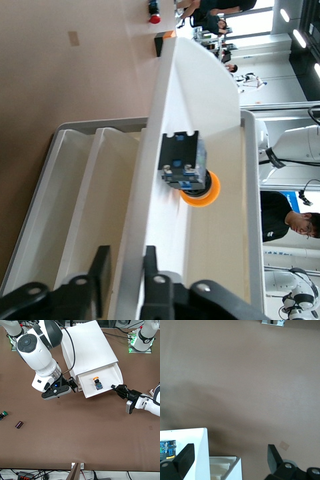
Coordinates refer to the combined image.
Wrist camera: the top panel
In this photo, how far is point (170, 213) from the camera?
9.49 inches

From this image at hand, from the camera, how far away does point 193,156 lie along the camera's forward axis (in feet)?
0.68

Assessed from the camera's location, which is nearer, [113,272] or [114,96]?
[113,272]

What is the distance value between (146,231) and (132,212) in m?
0.01

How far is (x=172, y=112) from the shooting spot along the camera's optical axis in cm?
26.1

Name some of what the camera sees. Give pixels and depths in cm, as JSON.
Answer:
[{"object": "drawer", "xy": [221, 220], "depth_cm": 29.1}]

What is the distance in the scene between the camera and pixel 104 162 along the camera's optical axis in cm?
35.6

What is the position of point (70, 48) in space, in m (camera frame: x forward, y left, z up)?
(0.432, 0.154, 0.191)

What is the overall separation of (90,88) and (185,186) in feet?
1.15

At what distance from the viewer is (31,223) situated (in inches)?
12.69

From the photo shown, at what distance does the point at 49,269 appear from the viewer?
0.31 metres

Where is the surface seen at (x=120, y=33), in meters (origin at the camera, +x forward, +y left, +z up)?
(0.644, 0.100, 0.317)

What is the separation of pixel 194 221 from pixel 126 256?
0.17m

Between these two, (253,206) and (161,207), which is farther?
(253,206)

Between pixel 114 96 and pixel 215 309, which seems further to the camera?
pixel 114 96

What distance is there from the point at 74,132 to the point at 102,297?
302mm

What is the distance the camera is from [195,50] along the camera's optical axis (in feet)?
0.84

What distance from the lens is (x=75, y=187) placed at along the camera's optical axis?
0.36m
